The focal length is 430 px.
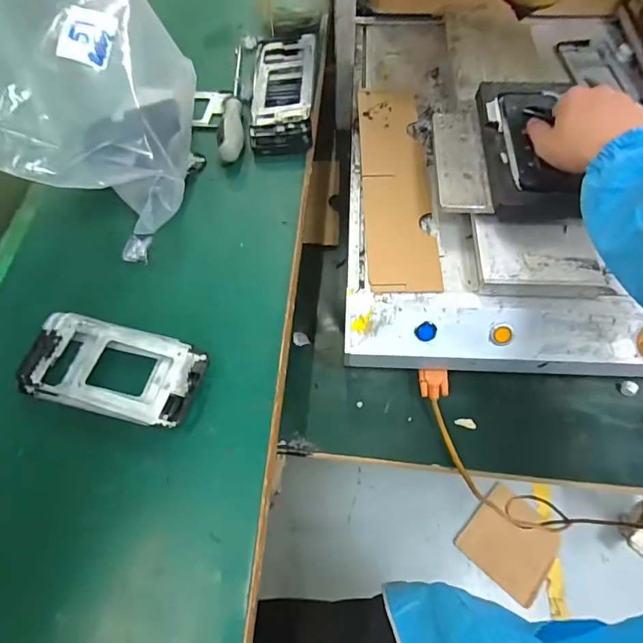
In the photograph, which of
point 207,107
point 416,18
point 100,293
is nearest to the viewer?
point 100,293

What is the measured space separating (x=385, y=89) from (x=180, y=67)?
28.6cm

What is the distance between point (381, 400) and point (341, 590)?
67.7 centimetres

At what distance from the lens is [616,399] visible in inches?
20.85

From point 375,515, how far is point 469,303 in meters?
0.764

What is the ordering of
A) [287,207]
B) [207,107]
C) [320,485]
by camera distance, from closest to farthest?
[287,207]
[207,107]
[320,485]

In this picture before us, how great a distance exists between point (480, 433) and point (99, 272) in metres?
0.466

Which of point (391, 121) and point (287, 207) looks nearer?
point (287, 207)

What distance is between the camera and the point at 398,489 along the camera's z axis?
1.062m

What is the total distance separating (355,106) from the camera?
607 mm

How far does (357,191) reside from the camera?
536 mm

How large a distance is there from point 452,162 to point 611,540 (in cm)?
95.5

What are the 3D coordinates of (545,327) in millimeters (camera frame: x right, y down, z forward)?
(235, 7, 456)

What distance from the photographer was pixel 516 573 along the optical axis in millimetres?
985

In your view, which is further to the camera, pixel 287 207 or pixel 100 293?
pixel 287 207

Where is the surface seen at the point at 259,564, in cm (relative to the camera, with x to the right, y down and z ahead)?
(-4.7, 18.5, 33.1)

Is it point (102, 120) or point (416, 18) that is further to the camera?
point (416, 18)

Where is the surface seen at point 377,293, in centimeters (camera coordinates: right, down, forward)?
(6.0, -3.0, 46.6)

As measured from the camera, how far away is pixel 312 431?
518 millimetres

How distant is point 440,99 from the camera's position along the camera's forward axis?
0.608m

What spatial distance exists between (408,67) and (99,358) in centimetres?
59.1

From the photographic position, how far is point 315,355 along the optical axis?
1.826 ft

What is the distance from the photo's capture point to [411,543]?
1.017 meters
